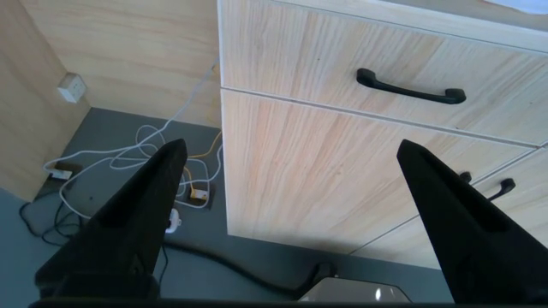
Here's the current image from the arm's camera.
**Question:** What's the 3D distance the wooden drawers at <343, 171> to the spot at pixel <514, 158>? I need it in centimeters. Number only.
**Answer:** 24.5

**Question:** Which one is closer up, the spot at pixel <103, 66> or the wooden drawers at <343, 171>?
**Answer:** wooden drawers at <343, 171>

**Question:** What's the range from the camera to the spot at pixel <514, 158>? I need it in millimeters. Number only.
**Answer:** 416

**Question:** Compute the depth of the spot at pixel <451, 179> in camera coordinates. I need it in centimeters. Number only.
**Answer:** 9.9

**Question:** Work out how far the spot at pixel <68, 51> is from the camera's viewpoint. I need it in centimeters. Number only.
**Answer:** 91.6

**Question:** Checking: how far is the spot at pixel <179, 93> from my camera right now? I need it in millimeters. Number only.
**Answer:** 1021

